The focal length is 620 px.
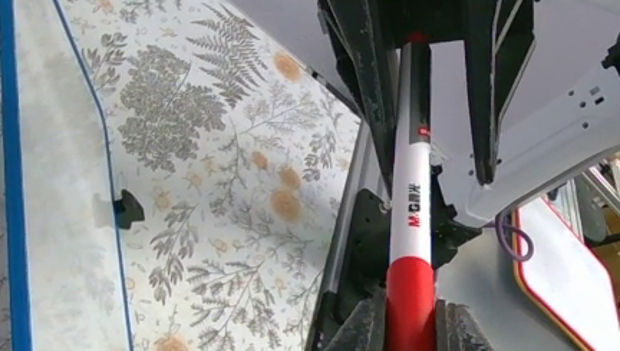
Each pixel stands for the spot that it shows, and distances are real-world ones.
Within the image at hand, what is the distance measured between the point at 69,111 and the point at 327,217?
338 mm

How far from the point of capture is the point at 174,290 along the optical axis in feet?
1.727

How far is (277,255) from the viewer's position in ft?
2.032

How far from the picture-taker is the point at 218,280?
56.0 centimetres

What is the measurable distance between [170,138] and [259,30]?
0.254 m

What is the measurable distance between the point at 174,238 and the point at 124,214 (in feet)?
0.196

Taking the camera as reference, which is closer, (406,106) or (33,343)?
(406,106)

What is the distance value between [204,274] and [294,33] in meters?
0.405

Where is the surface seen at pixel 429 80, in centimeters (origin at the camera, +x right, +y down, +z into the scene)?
(3.9, -3.0, 20.0)

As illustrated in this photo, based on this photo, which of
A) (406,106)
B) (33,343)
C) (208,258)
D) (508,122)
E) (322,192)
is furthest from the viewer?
(508,122)

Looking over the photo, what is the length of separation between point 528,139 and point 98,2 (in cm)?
42.9

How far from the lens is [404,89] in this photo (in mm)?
193

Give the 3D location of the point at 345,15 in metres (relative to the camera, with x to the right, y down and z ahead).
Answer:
(0.011, -0.047, 0.187)

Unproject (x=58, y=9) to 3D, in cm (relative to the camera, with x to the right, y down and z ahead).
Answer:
(-15.6, -10.4, 44.1)

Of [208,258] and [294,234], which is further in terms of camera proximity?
[294,234]

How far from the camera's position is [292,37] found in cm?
84.9

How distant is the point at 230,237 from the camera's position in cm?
59.6

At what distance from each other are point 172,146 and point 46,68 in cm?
23.8

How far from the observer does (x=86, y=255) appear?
387mm

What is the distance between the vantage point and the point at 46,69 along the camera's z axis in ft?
1.231

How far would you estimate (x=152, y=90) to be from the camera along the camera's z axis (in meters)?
0.635

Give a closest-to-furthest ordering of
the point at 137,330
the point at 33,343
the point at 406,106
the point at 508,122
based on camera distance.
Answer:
the point at 406,106, the point at 33,343, the point at 137,330, the point at 508,122

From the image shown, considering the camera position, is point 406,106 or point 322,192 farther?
point 322,192
